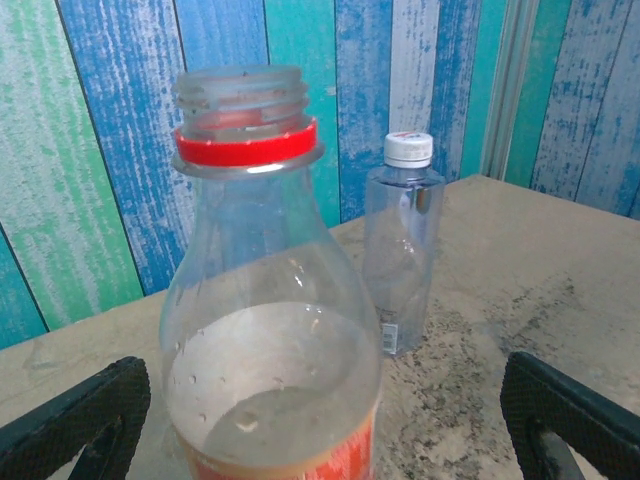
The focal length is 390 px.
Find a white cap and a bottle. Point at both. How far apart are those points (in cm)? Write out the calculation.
White cap: at (407, 149), depth ≈ 25.5 cm
Bottle: at (405, 189), depth ≈ 26.1 cm
Difference across the image ≈ 2.5 cm
Depth difference = 26.1 − 25.5 = 0.6 cm
Total distance = √(difference across the image² + depth difference²) = √(2.5² + 0.6²) = 2.6 cm
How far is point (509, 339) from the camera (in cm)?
34.9
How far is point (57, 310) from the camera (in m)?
0.389
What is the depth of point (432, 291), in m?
0.416
